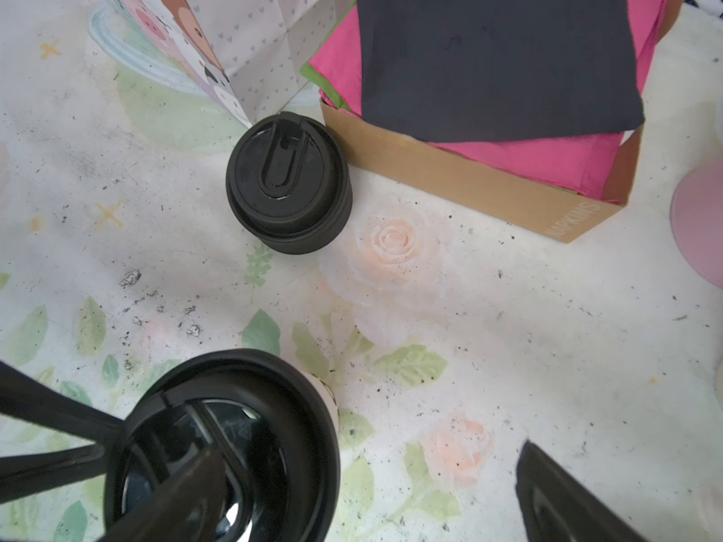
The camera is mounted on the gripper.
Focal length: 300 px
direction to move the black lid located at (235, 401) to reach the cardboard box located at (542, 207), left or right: right
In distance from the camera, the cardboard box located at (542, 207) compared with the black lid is farther.
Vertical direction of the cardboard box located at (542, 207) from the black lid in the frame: up
